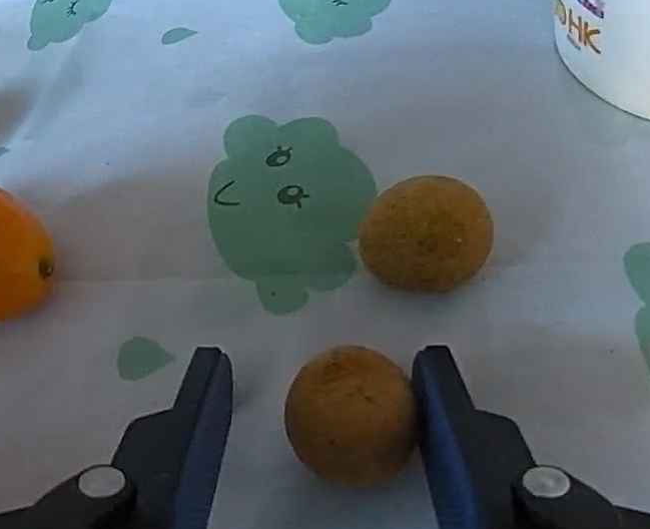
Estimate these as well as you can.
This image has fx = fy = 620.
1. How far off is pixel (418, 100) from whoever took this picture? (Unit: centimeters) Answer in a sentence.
The scene depth at pixel (418, 100) is 18.2 cm.
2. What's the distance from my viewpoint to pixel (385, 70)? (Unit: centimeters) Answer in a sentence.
The distance from the camera to pixel (385, 70) comes out to 19.2 cm.
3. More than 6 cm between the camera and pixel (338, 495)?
Yes.
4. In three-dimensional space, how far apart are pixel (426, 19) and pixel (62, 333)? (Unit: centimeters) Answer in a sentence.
Taking depth into account, pixel (426, 19) and pixel (62, 333) are 16.0 cm apart.
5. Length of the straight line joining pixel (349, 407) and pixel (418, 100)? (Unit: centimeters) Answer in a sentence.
Taking depth into account, pixel (349, 407) and pixel (418, 100) are 11.0 cm apart.
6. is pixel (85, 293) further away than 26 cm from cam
No.
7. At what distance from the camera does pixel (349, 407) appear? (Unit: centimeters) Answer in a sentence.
The scene depth at pixel (349, 407) is 10.5 cm.
